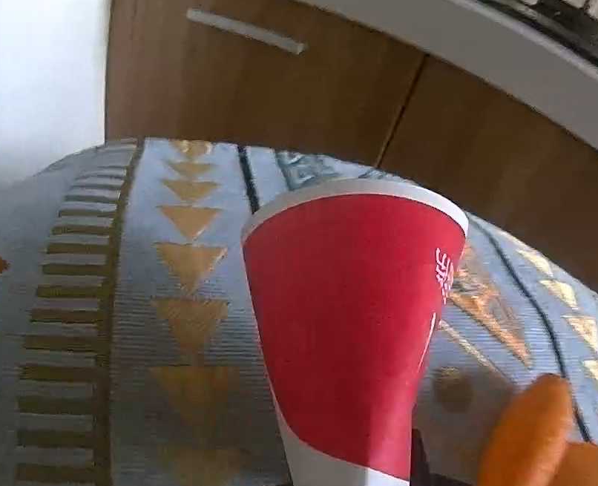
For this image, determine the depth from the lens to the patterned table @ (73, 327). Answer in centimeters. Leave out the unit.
14.2

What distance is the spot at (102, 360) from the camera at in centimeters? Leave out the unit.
13.6

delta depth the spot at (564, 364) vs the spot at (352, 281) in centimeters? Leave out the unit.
10.0

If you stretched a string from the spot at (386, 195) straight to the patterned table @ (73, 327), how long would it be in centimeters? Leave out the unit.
11.5

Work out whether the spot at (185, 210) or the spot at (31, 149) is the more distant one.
spot at (31, 149)

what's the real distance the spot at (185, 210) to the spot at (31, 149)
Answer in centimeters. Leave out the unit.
44.2

